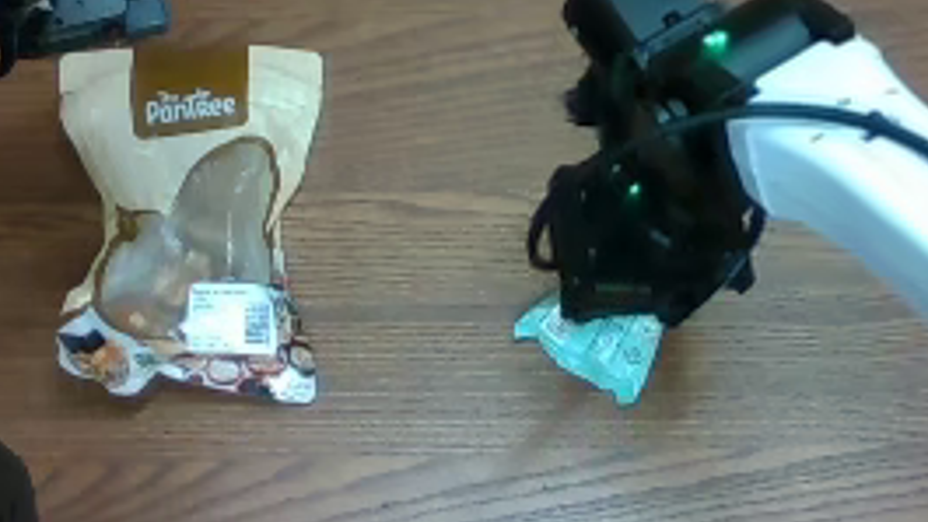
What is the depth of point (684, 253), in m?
0.765
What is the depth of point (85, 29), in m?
0.709
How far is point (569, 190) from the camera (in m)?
0.795
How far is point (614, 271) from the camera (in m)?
0.782
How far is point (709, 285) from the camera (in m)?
0.796
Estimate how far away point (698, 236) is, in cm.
75.1
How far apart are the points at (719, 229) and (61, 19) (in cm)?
31.4
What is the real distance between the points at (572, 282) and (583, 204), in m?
0.044
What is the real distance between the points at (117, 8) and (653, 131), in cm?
24.6
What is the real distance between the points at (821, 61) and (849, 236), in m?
0.070
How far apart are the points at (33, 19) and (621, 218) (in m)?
0.285
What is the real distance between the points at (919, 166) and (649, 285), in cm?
24.5
